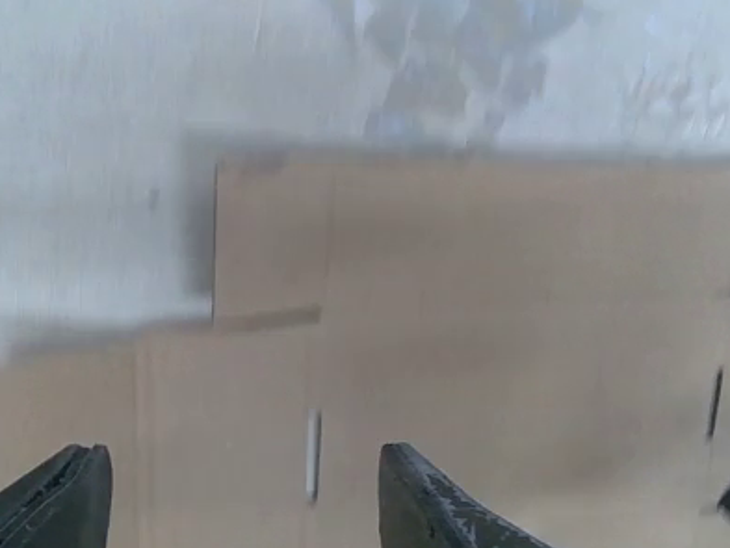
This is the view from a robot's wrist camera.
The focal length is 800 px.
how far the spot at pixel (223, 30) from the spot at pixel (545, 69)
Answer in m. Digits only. 0.111
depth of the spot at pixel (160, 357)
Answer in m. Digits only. 0.228
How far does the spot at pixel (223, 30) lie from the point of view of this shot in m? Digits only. 0.225
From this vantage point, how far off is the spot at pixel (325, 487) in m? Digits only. 0.258
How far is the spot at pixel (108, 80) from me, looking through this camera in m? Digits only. 0.212
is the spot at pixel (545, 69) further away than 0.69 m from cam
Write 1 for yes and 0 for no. 0
